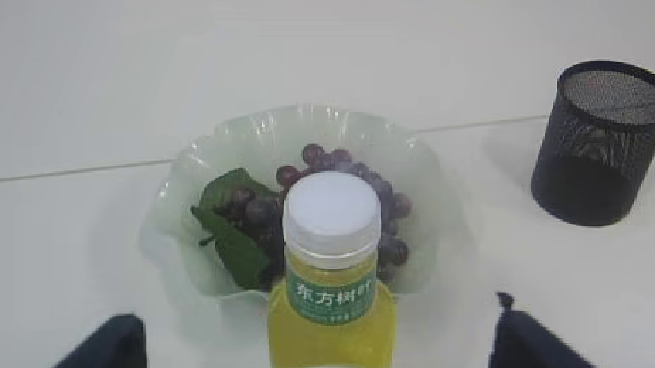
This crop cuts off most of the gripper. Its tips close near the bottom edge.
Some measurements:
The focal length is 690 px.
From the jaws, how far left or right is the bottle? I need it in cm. right: 0.8
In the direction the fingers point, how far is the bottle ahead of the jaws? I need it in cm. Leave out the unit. 15.7
